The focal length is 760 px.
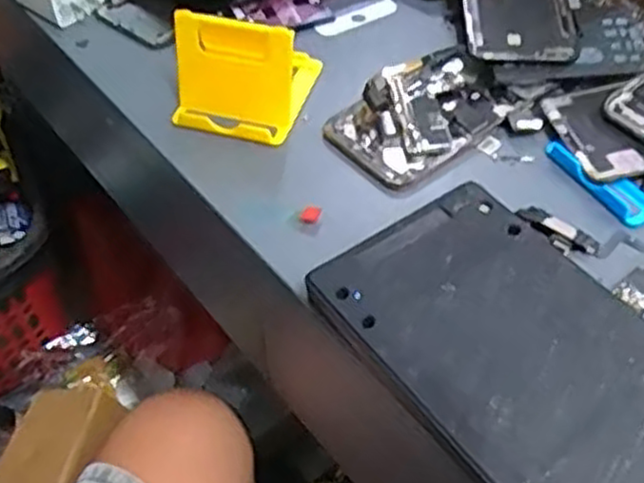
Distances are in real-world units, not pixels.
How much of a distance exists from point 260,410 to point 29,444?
287 millimetres

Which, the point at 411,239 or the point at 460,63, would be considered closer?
the point at 411,239

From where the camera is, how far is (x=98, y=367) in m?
1.054

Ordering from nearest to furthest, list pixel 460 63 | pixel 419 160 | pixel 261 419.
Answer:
pixel 419 160 → pixel 460 63 → pixel 261 419

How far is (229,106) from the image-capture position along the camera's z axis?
1.464 ft

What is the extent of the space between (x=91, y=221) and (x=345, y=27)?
61.9cm

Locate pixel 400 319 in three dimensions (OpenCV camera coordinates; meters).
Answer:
(0.036, 0.036, 0.343)

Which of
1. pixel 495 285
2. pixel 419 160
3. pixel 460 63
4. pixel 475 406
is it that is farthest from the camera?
pixel 460 63

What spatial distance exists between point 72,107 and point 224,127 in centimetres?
63.6

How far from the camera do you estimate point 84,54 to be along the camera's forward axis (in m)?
0.505

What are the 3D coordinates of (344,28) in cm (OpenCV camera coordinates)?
(1.6, -14.4, 51.6)

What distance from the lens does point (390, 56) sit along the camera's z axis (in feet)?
1.616

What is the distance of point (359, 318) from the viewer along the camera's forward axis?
344mm

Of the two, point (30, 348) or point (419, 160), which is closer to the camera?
point (419, 160)

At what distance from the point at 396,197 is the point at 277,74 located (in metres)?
0.097

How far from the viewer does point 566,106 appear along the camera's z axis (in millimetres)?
443

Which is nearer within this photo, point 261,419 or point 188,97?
point 188,97

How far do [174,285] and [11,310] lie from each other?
213mm

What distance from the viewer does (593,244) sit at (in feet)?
1.257

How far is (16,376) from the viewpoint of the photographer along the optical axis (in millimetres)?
994

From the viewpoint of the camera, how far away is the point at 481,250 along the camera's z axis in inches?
14.51

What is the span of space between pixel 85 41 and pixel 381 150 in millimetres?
226

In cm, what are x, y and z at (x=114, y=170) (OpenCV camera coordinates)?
(-27.6, -9.4, 100.7)
